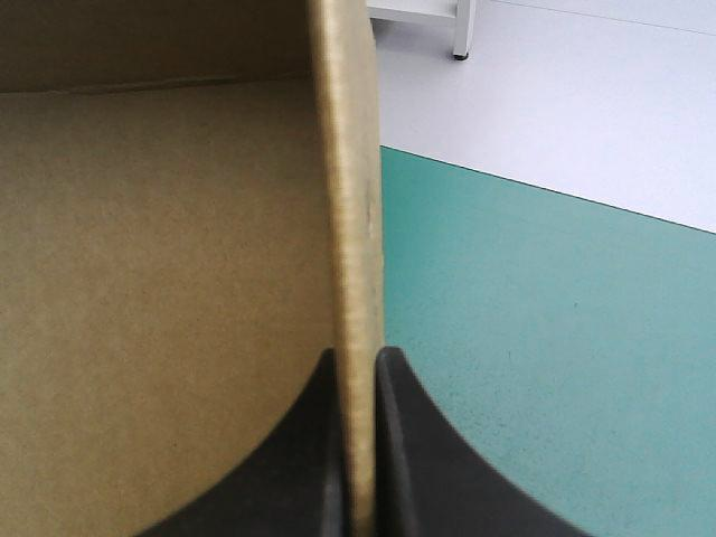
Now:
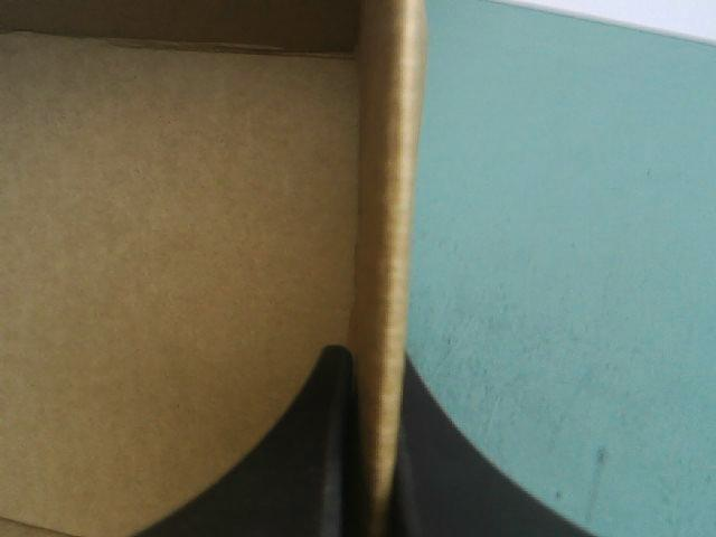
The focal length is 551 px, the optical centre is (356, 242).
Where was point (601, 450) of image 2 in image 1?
hidden
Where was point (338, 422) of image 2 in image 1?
on the gripper
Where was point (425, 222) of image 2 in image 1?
[401, 323]
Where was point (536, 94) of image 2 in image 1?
[496, 242]
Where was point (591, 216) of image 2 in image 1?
[527, 331]
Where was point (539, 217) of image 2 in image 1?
[487, 328]
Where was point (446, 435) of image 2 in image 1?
on the gripper
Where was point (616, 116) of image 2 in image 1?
[555, 262]
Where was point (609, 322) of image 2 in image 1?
[532, 411]
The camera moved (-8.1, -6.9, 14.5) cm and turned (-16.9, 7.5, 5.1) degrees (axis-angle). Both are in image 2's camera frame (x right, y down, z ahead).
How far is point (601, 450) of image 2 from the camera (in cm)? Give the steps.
Match in image 1: hidden, so can't triangulate
Estimated depth ≈ 35.8 cm
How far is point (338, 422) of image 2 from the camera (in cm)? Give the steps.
Match in image 1: it moves with the camera, so can't triangulate
Estimated depth ≈ 8.8 cm
